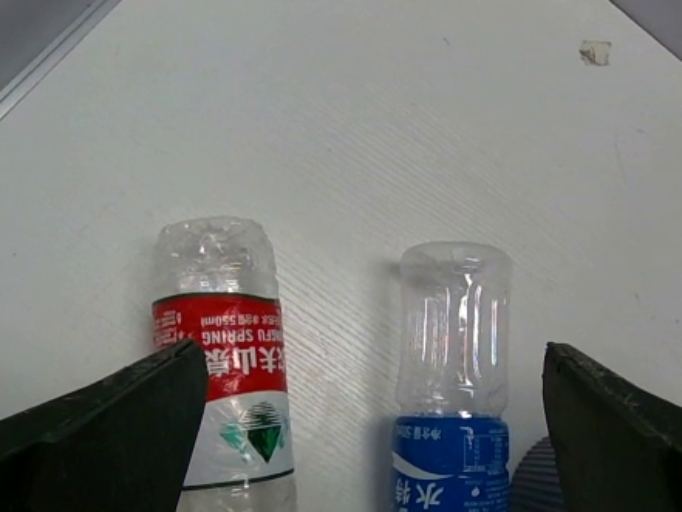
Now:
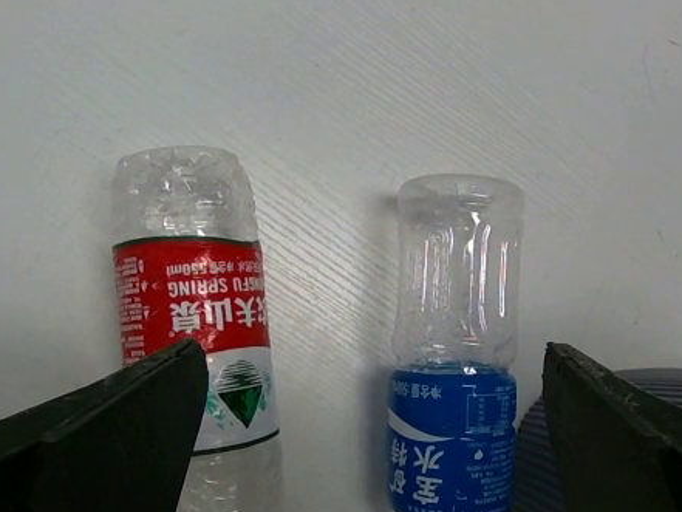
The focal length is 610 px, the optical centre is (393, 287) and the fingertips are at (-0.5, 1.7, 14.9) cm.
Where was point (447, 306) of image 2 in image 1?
[445, 358]
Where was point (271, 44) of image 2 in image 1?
[290, 133]
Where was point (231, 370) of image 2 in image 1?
[254, 410]
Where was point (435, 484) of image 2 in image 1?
out of view
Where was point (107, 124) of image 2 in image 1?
[148, 200]
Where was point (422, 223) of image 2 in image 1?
[422, 285]
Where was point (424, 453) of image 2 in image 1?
[426, 491]
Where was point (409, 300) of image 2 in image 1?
[410, 355]
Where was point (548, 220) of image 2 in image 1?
[534, 285]
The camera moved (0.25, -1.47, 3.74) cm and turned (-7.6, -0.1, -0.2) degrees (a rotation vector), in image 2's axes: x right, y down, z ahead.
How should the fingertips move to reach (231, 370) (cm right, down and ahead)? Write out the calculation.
Same point in image 1: (254, 410)
Lens distortion: small
Corrected for the turn = (254, 410) rotated by (7.6, 0.1, 0.2) degrees = (257, 327)
Shift in y = 327 - 370 = -43 px
Pixels from centre = 327 - 287 = 40 px
Depth = (focal length * move down - pixels from centre * move ahead) / shift = (610 * (-1.47) - 40 * 3.74) / (-43) = (-896.7 - 149.6) / (-43) = -1046.3 / (-43) = 24.3 cm
Right of the camera = (x - centre x) * depth / focal length = (231 - 393) * 24.3 / 610 = -6.5 cm
Down from the camera = (y - centre y) * depth / focal length = (370 - 287) * 24.3 / 610 = 3.3 cm
Offset = (right, down, depth) - fingertips = (-6.5, 3.3, 24.3) - (-0.5, 1.7, 14.9) = (-6.0, 1.6, 9.4) cm
Between the fingers? no
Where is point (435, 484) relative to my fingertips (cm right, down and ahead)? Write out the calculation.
Same point in image 1: out of view, so can't triangulate
Depth by eye ≈ 27.1 cm
Right of the camera = (x - centre x) * depth / focal length = (435 - 393) * 27.1 / 610 = 1.9 cm
Down from the camera = (y - centre y) * depth / focal length = (484 - 287) * 27.1 / 610 = 8.8 cm
Offset = (right, down, depth) - fingertips = (1.9, 8.8, 27.1) - (-0.5, 1.7, 14.9) = (2.4, 7.1, 12.2) cm
Between the fingers? no
